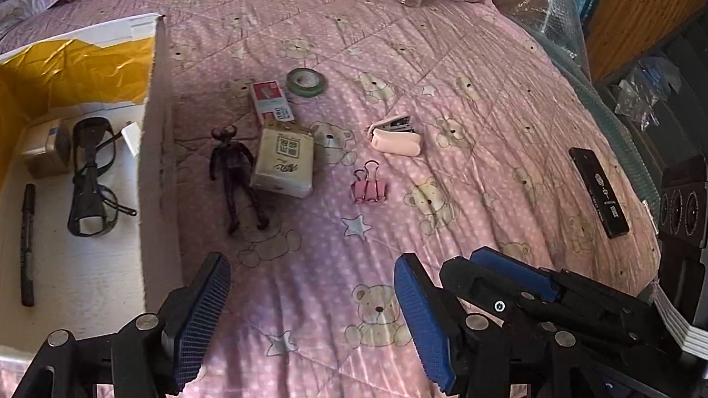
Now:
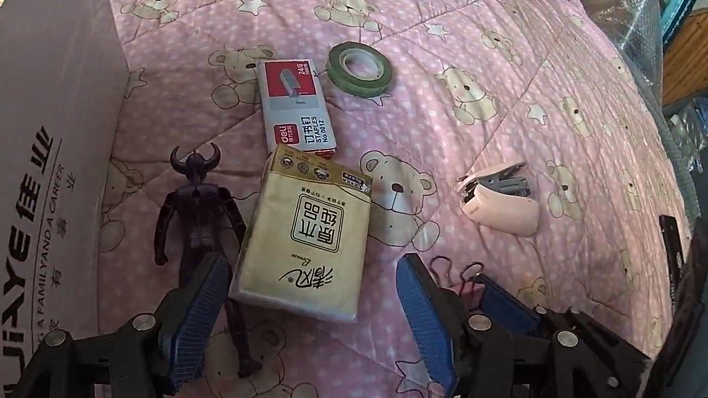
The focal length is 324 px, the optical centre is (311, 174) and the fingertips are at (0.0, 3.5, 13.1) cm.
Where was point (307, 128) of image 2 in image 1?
[279, 112]
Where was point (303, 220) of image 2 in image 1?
[281, 146]
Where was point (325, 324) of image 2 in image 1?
[298, 200]
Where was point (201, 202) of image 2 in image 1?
[231, 149]
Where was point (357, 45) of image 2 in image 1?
[303, 69]
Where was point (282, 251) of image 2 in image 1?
[273, 157]
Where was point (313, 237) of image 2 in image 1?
[286, 152]
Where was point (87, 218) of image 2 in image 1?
[171, 168]
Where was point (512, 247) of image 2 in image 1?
[408, 163]
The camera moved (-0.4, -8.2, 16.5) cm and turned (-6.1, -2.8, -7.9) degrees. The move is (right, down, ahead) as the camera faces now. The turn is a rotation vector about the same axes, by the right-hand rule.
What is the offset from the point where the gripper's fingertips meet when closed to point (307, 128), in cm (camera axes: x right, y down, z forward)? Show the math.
In image 1: (279, 112)
Lens distortion: small
Without the rotation = (279, 112) rotated by (6.1, 2.8, 7.9) degrees = (306, 73)
Parallax in y = 73 − 128 = -55 px
Pixels from centre = 73 − 174 = -101 px
Depth = (focal length × move down − pixels from centre × move ahead) / parallax = (324 × (-8.2) − (-101) × 16.5) / (-55) = (-2656.8 − (-1666.5)) / (-55) = -990.3 / (-55) = 18.0 cm
Right of the camera = (x − centre x) × depth / focal length = (307 − 311) × 18.0 / 324 = -0.2 cm
Down from the camera = (y − centre y) × depth / focal length = (128 − 174) × 18.0 / 324 = -2.6 cm
Offset = (right, down, depth) − fingertips = (-0.2, -2.6, 18.0) − (0.0, 3.5, 13.1) = (-0.2, -6.1, 4.9) cm
If I closed now, would that point be between the fingertips? no
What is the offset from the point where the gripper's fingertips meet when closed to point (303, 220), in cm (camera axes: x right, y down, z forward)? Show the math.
In image 1: (281, 146)
Lens distortion: small
Without the rotation = (281, 146) rotated by (6.1, 2.8, 7.9) degrees = (303, 108)
Parallax in y = 108 − 220 = -112 px
Pixels from centre = 108 − 174 = -66 px
Depth = (focal length × move down − pixels from centre × move ahead) / parallax = (324 × (-8.2) − (-66) × 16.5) / (-112) = (-2656.8 − (-1089)) / (-112) = -1567.8 / (-112) = 14.0 cm
Right of the camera = (x − centre x) × depth / focal length = (303 − 311) × 14.0 / 324 = -0.3 cm
Down from the camera = (y − centre y) × depth / focal length = (220 − 174) × 14.0 / 324 = 2.0 cm
Offset = (right, down, depth) − fingertips = (-0.3, 2.0, 14.0) − (0.0, 3.5, 13.1) = (-0.3, -1.5, 0.9) cm
If I closed now, would that point be between the fingertips? maybe
